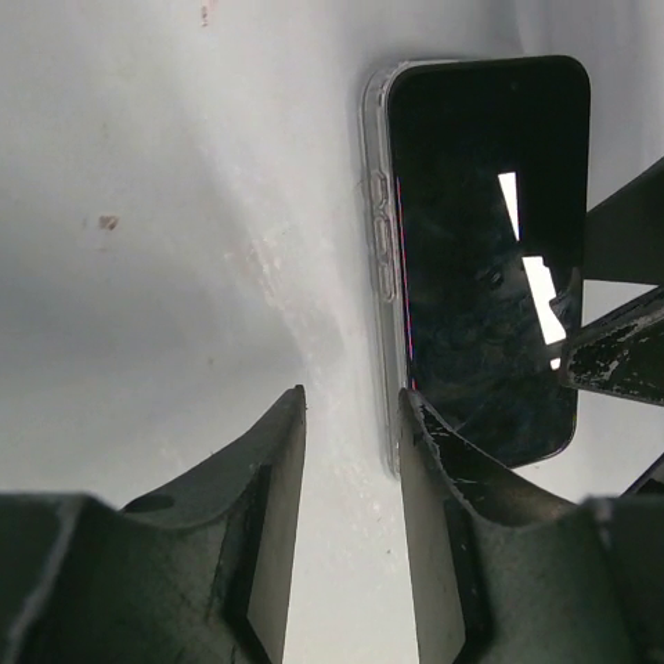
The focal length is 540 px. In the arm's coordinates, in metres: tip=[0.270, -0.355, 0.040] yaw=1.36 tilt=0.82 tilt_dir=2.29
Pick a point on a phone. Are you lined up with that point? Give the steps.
Phone: pixel (476, 145)
Spot straight below the gripper: (300, 372)
Error right in the image ≈ 0.060 m
Error up in the image ≈ 0.070 m
Image right, in the arm's axes = (cos(yaw), sin(yaw)) = (cos(1.36), sin(1.36)) = (0.209, 0.978)
Image up, in the arm's axes = (-sin(yaw), cos(yaw)) = (-0.978, 0.209)
Move = error right × image right + error up × image up = 0.060 × (0.209, 0.978) + 0.070 × (-0.978, 0.209) = (-0.056, 0.073) m
New position = tip + move = (0.270, -0.355) + (-0.056, 0.073) = (0.214, -0.282) m
Distance to move = √((-0.056)² + 0.073²) = 0.092 m
Lined up (within 0.02 m)? 0.092 ≥ 0.02, so no
